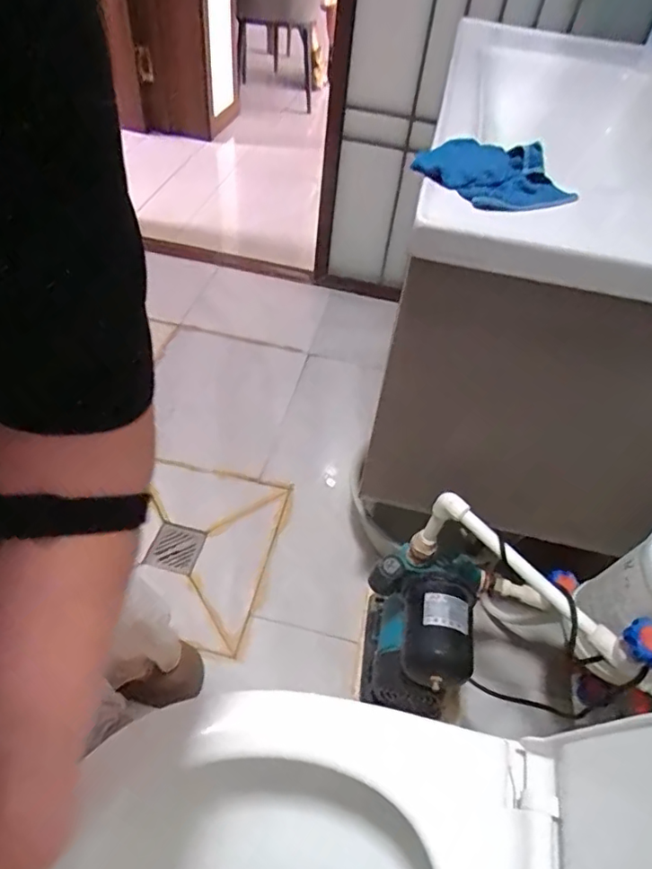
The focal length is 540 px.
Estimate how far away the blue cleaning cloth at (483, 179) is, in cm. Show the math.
Opposite edges: (411, 165), (577, 198)
True size ≈ 18.9 cm
Apparent size = √((577 − 411)² + (198 − 165)²) = 169 px
Distance = focal length × true size ÷ apparent size = 540 × 18.9 ÷ 169 = 60.4 cm
